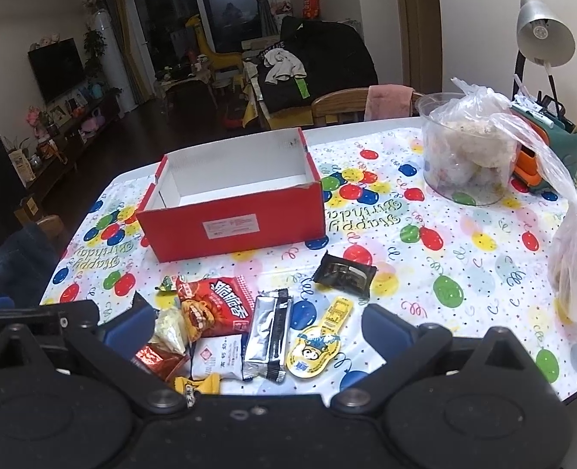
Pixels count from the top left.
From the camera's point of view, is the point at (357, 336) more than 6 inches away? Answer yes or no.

Yes.

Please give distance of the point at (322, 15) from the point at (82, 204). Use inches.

Looks like 112.2 inches.

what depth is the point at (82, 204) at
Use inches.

It's about 87.4 inches away.

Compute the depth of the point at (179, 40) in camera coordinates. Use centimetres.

The camera is 408.8 centimetres from the point at (179, 40).

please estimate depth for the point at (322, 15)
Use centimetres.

I'd say 263.8 centimetres.

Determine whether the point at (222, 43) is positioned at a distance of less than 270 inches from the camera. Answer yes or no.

Yes.

